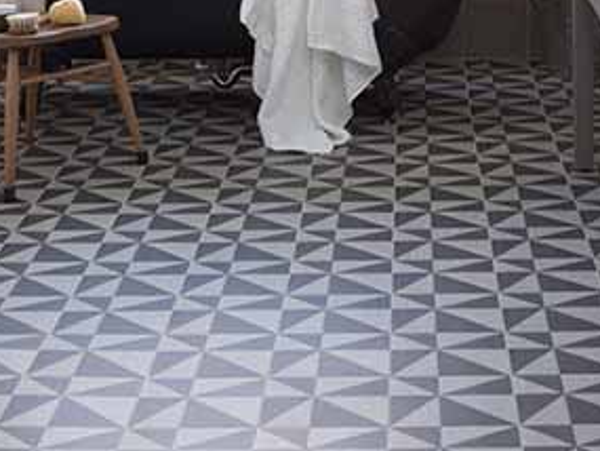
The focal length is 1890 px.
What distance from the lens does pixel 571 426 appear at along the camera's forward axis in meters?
3.42

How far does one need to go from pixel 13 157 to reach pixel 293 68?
1.06m

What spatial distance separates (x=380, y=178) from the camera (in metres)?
5.37

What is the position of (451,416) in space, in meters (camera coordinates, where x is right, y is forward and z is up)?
(0.28, 3.48, -0.35)

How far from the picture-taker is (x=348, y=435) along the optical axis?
339 centimetres

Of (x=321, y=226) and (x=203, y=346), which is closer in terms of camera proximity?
(x=203, y=346)

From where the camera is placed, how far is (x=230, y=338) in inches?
156

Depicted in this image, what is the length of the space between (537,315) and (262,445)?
96 centimetres

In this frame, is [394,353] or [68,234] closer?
[394,353]

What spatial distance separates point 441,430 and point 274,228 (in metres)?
1.50

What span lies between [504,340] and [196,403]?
714mm

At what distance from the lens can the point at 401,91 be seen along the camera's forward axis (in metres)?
6.58

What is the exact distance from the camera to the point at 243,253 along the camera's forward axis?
4.60 m

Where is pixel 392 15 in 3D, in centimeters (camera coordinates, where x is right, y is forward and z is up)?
(29, 600, 67)

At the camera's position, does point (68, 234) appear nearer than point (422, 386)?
No

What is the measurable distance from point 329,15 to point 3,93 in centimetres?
128

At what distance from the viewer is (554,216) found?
193 inches

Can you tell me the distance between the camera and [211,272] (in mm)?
4442

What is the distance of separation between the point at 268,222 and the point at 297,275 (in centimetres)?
49

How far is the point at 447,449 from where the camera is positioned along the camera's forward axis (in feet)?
10.9

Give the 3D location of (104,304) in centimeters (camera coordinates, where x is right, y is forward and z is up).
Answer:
(-43, 421, -17)

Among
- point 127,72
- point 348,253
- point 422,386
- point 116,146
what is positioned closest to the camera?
point 422,386

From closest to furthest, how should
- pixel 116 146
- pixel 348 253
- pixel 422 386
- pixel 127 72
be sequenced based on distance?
pixel 422 386
pixel 348 253
pixel 116 146
pixel 127 72
